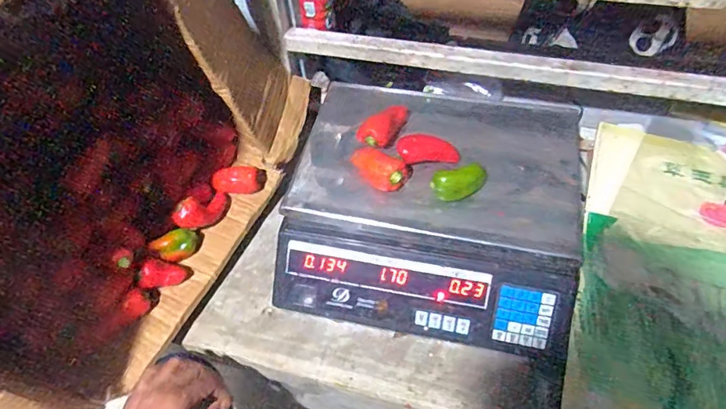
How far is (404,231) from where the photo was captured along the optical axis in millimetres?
526

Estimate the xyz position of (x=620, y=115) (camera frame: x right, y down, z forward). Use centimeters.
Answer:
(39.9, -13.8, 71.8)

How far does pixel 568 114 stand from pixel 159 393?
0.56 m

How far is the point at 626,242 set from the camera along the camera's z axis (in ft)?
1.93

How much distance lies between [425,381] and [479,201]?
21.5cm

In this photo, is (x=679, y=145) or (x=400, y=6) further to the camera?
(x=400, y=6)

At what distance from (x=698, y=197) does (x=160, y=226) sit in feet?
2.29

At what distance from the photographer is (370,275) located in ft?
1.78

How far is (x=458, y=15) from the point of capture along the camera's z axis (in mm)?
983

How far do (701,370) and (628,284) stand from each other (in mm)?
111

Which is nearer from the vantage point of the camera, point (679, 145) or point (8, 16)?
point (8, 16)

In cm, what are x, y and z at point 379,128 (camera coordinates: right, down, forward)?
(2.0, -9.3, 56.8)

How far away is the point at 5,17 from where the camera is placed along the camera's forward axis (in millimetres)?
341

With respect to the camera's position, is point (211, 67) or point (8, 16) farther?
point (211, 67)

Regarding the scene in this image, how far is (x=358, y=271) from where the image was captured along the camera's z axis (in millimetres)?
546

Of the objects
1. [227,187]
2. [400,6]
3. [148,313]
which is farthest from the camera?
[400,6]

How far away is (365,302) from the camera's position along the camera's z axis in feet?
1.79

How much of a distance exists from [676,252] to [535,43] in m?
0.54

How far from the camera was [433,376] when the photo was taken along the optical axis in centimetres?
53.2

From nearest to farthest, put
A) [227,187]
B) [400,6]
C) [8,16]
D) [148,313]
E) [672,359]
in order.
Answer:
[8,16] → [672,359] → [148,313] → [227,187] → [400,6]

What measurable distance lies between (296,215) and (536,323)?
0.977 feet

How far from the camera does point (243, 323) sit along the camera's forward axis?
592 millimetres

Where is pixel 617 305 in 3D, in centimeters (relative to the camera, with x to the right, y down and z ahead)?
(29.5, 11.7, 53.7)
